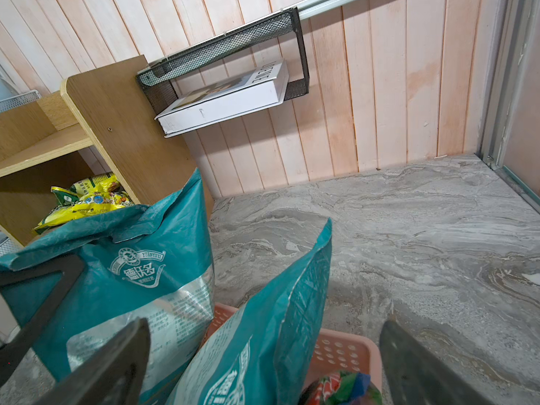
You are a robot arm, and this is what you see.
**Question:** Find the gripper displacement, left-right and up-down in the camera view, that aligns it with the pink basket at pixel <349, 352>. Answer in a sentence.
**Answer:** Move 0.099 metres to the right and 0.195 metres down to align with the pink basket at pixel <349, 352>.

**Question:** How far should the hand move laterally to line up with the teal fertilizer bag at pixel <144, 251>? Tell me briefly.
**Answer:** Should be 0.105 metres to the left.

**Question:** Give the along-axis distance from the fingertip plane to the pink basket at pixel <349, 352>. Answer in a sentence.
**Answer:** The pink basket at pixel <349, 352> is 0.117 metres ahead.

